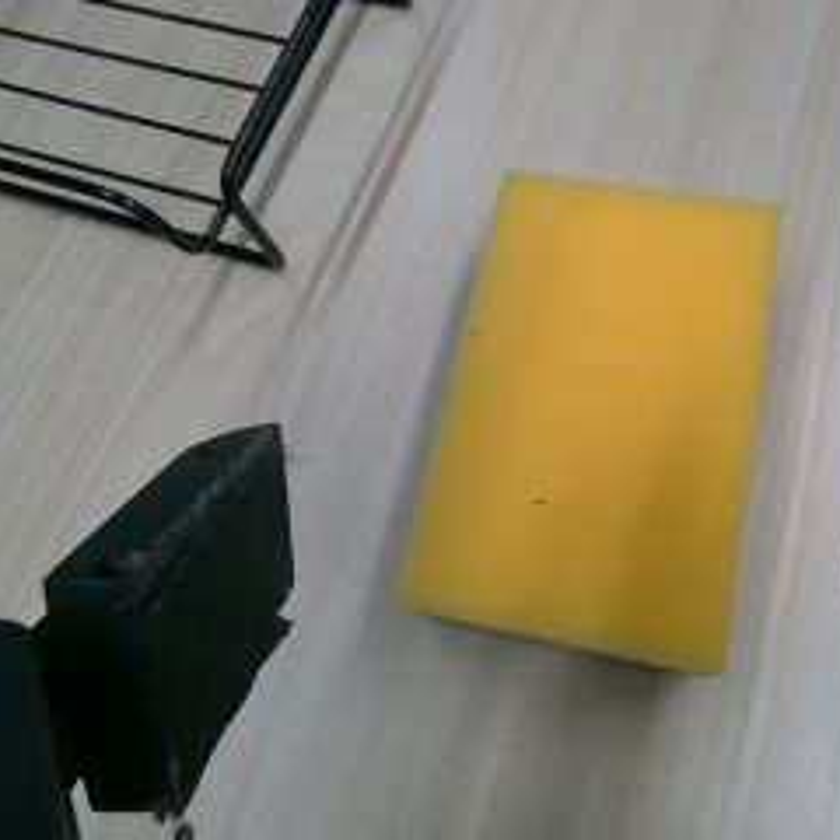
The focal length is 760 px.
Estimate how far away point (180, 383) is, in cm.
21.4
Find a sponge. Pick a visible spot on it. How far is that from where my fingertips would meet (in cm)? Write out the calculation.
Where the fingertips would meet: at (580, 463), depth: about 11.2 cm
Sponge: at (600, 411), depth: about 16.5 cm
Ahead = object depth - fingertip depth = 16.5 - 11.2 = 5.3 cm
Right of the fingertips: about 0.9 cm
Down from the fingertips: about -0.8 cm
Distance = sqrt(ahead^2 + right^2 + down^2) = sqrt(5.3^2 + 0.9^2 + (-0.8)^2) = 5.4 cm
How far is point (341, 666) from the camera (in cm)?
18.5
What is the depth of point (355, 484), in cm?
20.0
